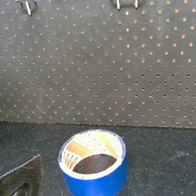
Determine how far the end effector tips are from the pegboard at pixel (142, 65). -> 23.8 cm
